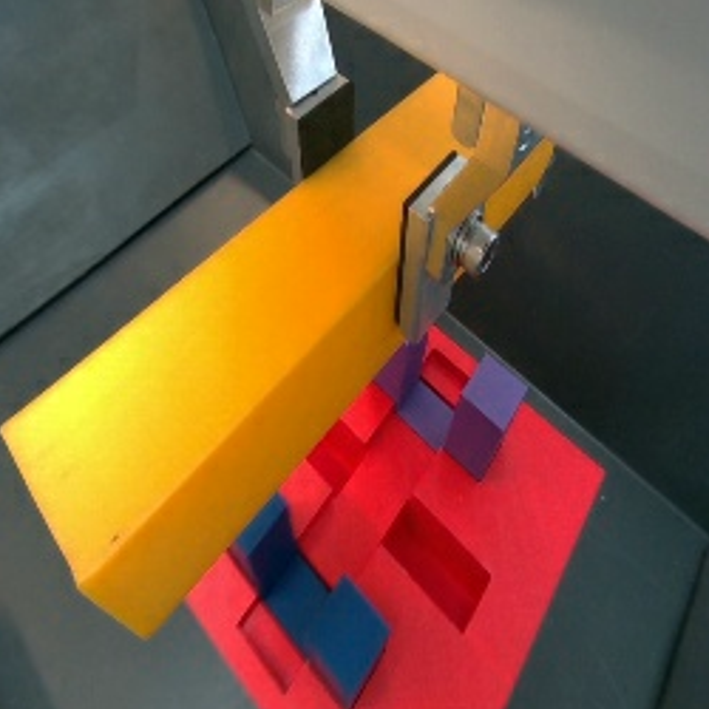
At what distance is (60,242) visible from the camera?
1.381ft

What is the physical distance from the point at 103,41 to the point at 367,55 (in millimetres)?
275

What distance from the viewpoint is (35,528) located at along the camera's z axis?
1.072 ft

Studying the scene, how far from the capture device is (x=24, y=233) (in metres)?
0.405

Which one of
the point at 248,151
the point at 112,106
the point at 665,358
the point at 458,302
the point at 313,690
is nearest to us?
the point at 313,690

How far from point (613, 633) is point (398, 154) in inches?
12.13

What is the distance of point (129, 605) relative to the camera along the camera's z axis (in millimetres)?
91

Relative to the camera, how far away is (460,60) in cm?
6.5

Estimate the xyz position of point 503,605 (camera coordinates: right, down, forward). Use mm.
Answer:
(89, 113, 265)

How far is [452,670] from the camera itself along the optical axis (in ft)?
0.814

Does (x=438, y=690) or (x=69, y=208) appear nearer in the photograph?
(x=438, y=690)

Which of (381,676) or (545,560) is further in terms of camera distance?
(545,560)

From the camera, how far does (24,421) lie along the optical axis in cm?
9.2

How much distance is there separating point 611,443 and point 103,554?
0.389 m

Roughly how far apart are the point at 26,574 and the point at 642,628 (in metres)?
0.441

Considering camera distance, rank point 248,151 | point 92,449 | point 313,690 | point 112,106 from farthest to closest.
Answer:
point 248,151 → point 112,106 → point 313,690 → point 92,449

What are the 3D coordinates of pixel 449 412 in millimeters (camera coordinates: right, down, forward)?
(71, 33, 333)

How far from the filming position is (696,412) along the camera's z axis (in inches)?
12.09

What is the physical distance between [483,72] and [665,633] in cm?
36.5

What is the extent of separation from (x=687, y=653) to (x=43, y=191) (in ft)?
1.951

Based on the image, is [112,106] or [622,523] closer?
[622,523]

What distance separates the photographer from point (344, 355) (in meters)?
0.120

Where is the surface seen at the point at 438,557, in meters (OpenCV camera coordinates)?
(0.060, 0.109, 0.316)
